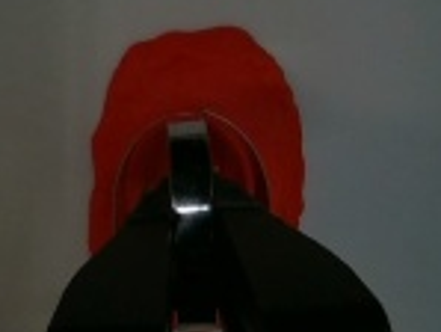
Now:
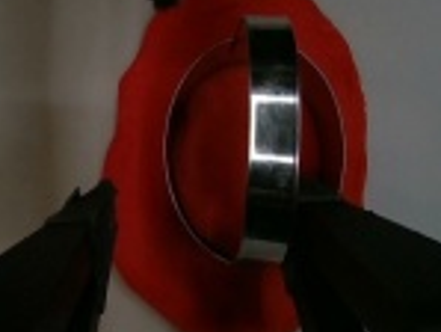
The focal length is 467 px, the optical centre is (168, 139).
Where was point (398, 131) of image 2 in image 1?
[329, 153]
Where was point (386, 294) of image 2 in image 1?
on the gripper
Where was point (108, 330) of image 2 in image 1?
hidden
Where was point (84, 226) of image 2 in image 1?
on the gripper
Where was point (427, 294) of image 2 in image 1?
on the gripper
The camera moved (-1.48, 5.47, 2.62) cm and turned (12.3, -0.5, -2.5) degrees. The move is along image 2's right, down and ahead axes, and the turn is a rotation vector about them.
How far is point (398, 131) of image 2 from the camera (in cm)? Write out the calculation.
Match in image 1: (329, 153)
Lens distortion: small
Corrected for the turn = (329, 153) rotated by (-12.3, 0.5, 2.5) degrees = (336, 263)
Shift in y = 263 − 131 = 132 px
Pixels from centre = 263 − 139 = 124 px
Depth = (focal length × move down − pixels from centre × move ahead) / shift = (467 × 5.47 − 124 × 2.62) / 132 = (2554.49 − 324.88) / 132 = 2229.61 / 132 = 16.9 cm
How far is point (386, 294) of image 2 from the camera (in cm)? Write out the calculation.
Match in image 1: it moves with the camera, so can't triangulate
Depth by eye ≈ 8.0 cm
